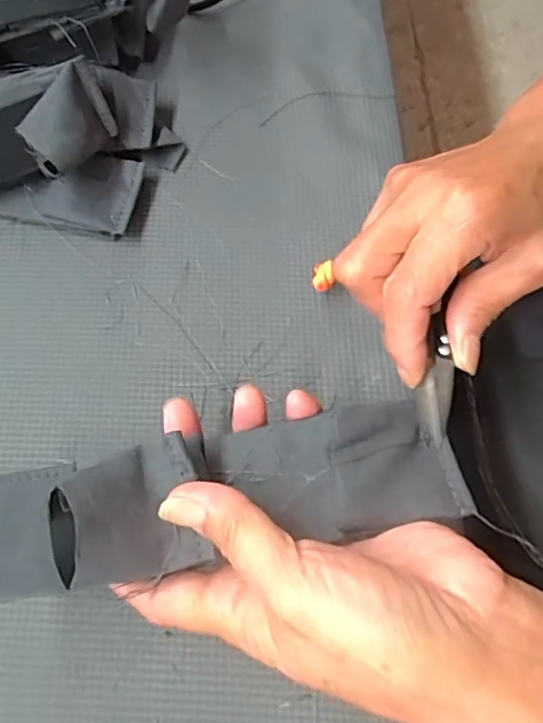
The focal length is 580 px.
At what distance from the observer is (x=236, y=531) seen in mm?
201

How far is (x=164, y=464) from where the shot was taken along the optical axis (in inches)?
8.76

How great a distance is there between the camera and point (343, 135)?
0.342m

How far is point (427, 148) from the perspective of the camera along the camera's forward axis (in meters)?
1.295

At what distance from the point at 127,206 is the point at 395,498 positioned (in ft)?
0.657

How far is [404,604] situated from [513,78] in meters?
1.501

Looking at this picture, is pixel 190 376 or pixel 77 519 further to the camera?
pixel 190 376

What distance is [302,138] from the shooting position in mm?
341

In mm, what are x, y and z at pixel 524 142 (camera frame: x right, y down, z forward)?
(100, -88, 228)

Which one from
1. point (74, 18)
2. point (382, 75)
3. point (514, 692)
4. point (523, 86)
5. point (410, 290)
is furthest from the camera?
point (523, 86)

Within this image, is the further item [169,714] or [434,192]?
[169,714]

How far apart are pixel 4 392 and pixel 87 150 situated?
0.132m

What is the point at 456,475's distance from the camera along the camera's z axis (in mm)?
236

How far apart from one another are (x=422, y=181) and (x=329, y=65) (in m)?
0.184

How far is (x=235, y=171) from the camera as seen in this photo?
334mm

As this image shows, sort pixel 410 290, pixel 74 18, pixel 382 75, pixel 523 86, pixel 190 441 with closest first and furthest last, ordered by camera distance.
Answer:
pixel 410 290
pixel 190 441
pixel 74 18
pixel 382 75
pixel 523 86

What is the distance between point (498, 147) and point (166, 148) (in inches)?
7.23

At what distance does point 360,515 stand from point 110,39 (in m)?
0.302

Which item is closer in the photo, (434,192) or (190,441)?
(434,192)

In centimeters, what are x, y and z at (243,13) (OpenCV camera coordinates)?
(-1.8, -24.1, 36.6)

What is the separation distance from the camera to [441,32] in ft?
4.511

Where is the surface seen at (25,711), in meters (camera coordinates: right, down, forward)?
(-0.102, 0.140, 0.263)

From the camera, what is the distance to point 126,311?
30.9cm
